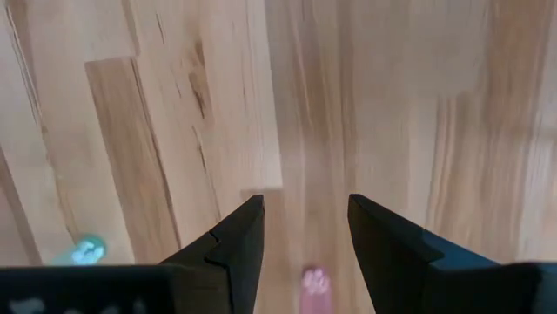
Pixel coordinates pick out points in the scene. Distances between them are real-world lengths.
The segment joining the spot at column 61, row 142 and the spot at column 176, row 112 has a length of 9.9 cm.
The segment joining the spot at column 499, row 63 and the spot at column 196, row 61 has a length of 19.2 cm.
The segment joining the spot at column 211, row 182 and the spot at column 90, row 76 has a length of 11.4 cm.
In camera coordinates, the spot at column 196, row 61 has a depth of 18.9 cm.
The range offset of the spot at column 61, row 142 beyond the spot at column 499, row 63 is 4.4 cm.
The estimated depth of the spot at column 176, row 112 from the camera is 19.9 cm.
